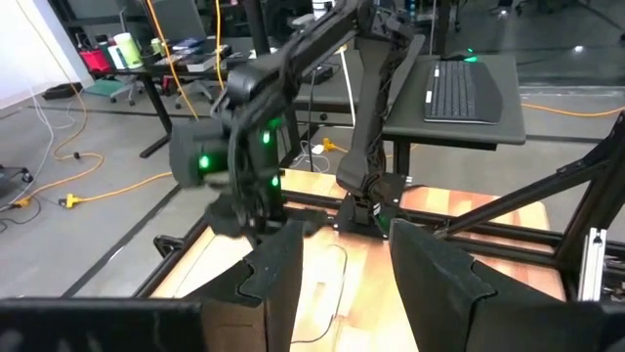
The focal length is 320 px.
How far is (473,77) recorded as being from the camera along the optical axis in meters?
1.03

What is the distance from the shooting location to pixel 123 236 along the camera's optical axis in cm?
207.1

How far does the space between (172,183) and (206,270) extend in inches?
80.75

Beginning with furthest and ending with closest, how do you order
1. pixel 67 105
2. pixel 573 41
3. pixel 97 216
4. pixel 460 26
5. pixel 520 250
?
pixel 67 105, pixel 460 26, pixel 573 41, pixel 97 216, pixel 520 250

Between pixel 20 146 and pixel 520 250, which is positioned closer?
pixel 520 250

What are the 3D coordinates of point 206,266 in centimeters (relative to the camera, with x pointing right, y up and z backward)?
(-22.9, -18.4, -66.4)

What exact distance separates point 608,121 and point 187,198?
3.25 m

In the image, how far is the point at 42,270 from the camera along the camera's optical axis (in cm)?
191.7

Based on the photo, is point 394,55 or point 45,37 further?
point 45,37

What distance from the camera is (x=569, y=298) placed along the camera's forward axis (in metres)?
0.52

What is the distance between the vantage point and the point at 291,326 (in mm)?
70

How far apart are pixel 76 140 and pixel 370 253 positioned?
382.8 cm

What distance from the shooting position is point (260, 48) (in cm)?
97.0

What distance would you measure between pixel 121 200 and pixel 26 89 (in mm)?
3029

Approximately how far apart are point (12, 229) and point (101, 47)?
147.1cm

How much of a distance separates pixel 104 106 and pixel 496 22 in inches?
196.38

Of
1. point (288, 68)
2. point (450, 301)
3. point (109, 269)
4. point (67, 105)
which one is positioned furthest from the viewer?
point (67, 105)

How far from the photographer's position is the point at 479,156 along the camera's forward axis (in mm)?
2277

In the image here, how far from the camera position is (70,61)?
14.045 feet

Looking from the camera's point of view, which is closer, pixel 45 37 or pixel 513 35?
pixel 513 35

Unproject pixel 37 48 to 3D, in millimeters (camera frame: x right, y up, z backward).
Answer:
(-3533, 1659, -3980)

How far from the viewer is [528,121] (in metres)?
2.58

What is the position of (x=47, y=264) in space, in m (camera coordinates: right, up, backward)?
(-1.672, -0.533, -1.950)
